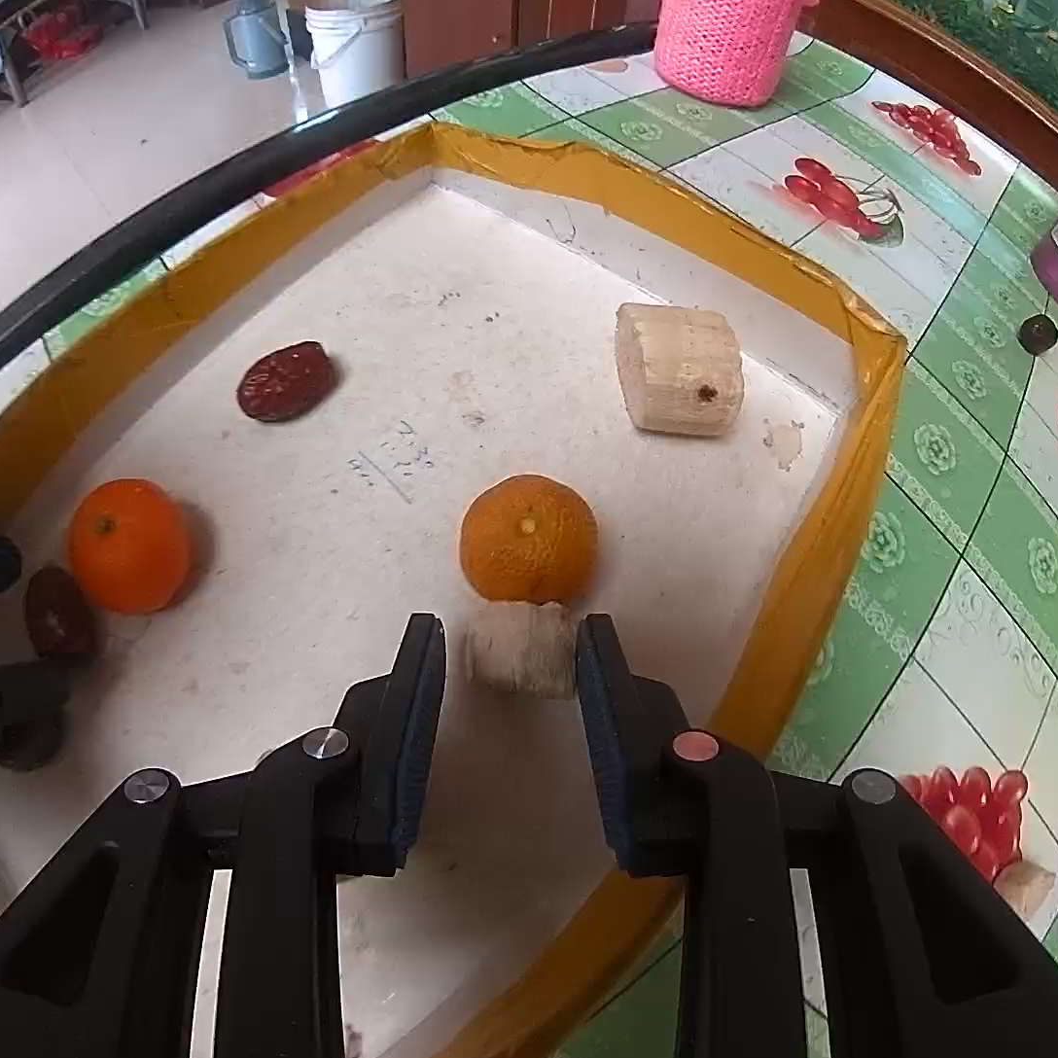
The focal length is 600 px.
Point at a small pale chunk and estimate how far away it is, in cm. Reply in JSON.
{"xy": [521, 650], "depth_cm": 12.1}
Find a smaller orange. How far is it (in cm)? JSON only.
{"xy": [529, 538], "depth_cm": 12.8}
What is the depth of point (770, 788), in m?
0.07
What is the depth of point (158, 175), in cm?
143.6
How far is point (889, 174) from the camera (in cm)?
26.5
